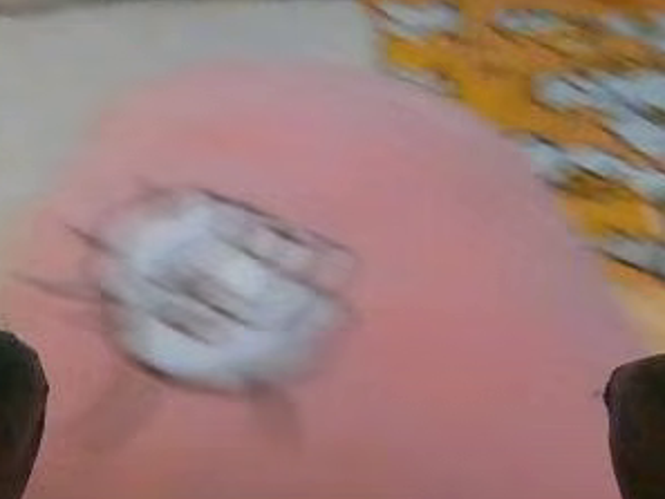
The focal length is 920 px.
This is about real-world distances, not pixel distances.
What is the Euclidean distance between the spot at (328, 401) and the spot at (386, 283)? Straight line: 4.9 cm.
Farther one, the spot at (1, 363) or the spot at (276, 218)? The spot at (276, 218), by depth.
How far is the spot at (386, 283) from me, looking through this camera? 27.5 cm or so.
I'm trying to figure out if the spot at (92, 300) or the spot at (623, 43) is closer to the camera. Which? That's the spot at (92, 300).
Give me the depth of the spot at (328, 401). The camera is 24.0 cm from the spot at (328, 401).
Tell me the distance between the camera and the spot at (231, 473). I'd estimate 22.6 cm.
